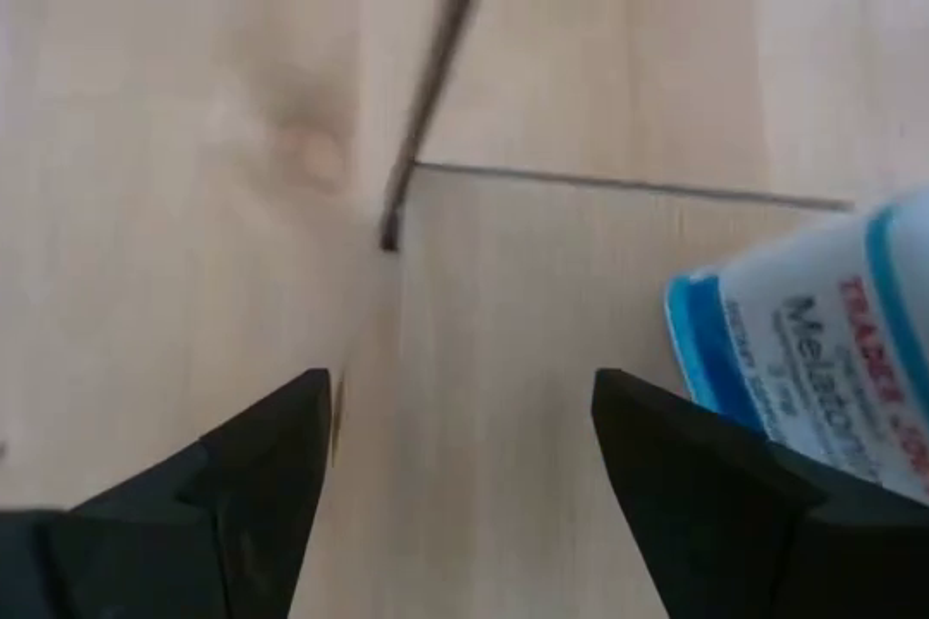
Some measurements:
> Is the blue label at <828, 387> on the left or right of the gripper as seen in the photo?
right
